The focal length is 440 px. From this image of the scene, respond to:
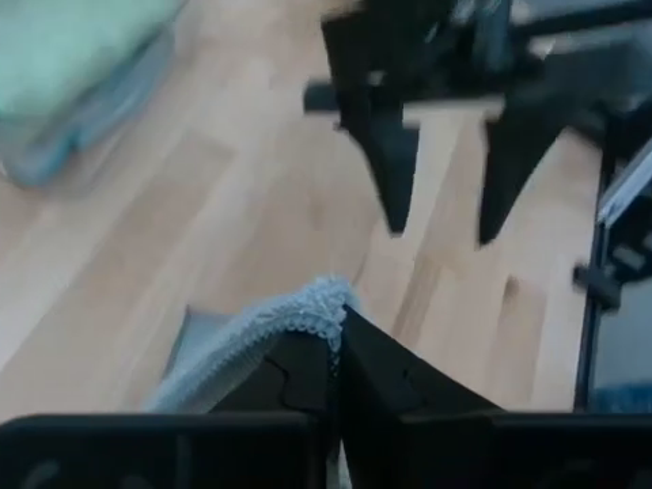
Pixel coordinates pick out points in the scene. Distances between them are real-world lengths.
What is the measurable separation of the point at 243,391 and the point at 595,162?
625 millimetres

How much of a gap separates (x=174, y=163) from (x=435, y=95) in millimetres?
217

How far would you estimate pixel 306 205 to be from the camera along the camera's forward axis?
38.9 centimetres

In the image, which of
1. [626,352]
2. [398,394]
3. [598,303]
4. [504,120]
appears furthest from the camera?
[626,352]

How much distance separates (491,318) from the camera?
1.366 ft

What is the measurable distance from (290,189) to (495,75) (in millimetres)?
205

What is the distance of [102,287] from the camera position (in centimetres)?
30.0

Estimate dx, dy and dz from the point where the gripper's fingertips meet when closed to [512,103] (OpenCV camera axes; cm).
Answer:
(8.7, -8.6, 10.4)

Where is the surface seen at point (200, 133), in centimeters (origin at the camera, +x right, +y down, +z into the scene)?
(-11.1, -9.7, 37.7)

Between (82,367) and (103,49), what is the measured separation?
22.8 cm

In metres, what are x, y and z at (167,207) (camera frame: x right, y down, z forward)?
(-0.127, -0.030, 0.341)

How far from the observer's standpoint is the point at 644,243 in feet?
2.17

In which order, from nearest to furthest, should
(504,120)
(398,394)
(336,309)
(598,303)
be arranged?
(398,394) < (336,309) < (504,120) < (598,303)

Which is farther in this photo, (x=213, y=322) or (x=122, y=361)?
(x=213, y=322)

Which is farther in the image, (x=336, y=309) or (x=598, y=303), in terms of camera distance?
(x=598, y=303)

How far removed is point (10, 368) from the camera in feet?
0.85

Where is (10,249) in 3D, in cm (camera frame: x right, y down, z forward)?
(-22.0, 0.3, 28.6)

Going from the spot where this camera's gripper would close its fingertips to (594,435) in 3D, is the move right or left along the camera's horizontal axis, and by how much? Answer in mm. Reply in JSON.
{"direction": "right", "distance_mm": 21}

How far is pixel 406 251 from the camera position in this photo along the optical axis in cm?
41.0

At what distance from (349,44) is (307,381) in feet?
0.58

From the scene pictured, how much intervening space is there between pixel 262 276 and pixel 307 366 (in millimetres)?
281

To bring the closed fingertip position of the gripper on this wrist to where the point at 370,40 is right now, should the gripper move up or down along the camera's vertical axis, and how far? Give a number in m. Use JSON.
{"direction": "up", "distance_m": 0.111}

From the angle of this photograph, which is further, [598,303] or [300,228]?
[598,303]

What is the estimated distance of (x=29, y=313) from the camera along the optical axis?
276 millimetres

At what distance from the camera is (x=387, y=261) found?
1.306 feet

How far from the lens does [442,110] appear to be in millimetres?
503

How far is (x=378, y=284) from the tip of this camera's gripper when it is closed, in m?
0.28
